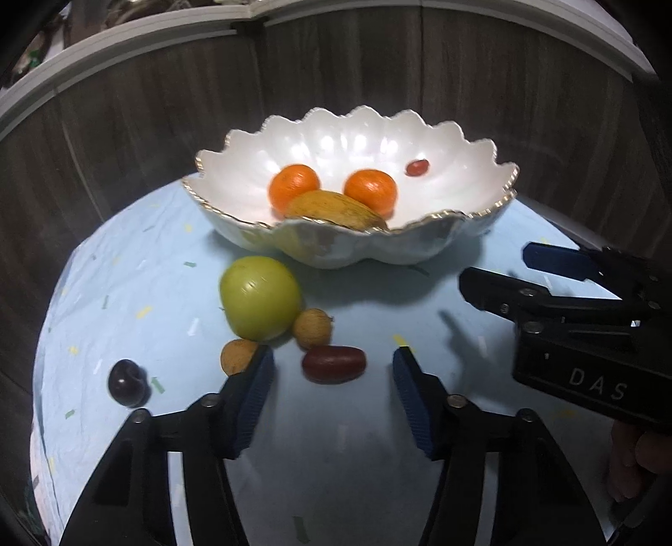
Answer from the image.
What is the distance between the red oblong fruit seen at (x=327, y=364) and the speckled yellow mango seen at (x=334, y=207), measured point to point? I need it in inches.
3.9
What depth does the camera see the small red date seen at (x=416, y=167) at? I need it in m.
0.259
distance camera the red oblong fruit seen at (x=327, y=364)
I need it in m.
0.124
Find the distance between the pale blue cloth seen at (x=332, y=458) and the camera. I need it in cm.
10.2
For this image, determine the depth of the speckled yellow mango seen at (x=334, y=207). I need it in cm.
16.3
